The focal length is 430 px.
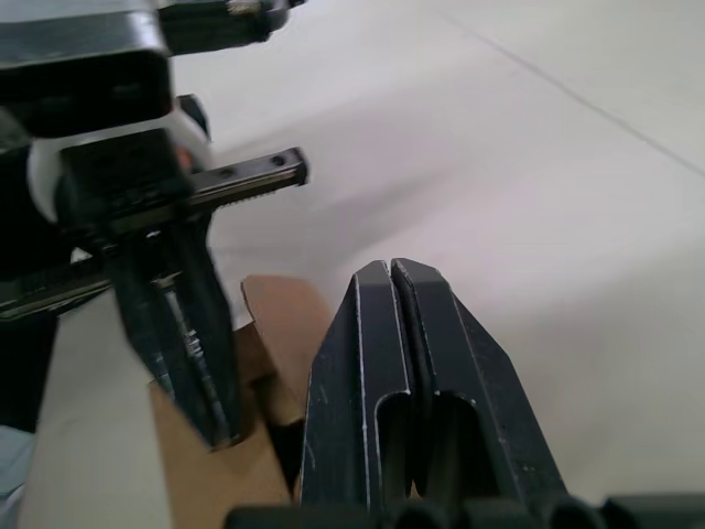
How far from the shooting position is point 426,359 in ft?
0.213

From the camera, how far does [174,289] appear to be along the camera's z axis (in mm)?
134

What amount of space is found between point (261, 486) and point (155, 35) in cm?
11.4

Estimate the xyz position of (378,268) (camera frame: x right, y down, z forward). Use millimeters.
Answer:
(6, 2, 85)

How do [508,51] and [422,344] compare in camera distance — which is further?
[508,51]

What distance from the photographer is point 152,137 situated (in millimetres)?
140

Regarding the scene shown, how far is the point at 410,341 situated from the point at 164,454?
96 mm

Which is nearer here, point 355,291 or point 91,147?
point 355,291

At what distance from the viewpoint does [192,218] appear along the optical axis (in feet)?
0.488

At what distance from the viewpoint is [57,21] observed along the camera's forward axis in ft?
0.313

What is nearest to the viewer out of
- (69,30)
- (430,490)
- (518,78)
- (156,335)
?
(430,490)

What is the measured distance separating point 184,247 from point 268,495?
78 mm

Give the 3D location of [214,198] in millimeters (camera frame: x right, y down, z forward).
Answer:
(-45, -20, 149)

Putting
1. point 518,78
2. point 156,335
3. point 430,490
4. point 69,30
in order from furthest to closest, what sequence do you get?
point 518,78 > point 156,335 > point 69,30 > point 430,490

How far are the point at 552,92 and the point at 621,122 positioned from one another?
0.194 ft

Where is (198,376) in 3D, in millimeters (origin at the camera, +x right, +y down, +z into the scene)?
(-42, 33, 122)

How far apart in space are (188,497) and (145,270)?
6.7 centimetres

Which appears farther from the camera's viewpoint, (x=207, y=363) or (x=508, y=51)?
(x=508, y=51)

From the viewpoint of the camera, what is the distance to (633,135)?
0.262 meters

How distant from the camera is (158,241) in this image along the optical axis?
0.142 metres

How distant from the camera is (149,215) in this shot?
137 millimetres

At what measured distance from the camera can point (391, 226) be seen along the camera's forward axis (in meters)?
0.260

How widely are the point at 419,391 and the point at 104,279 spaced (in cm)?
13.7
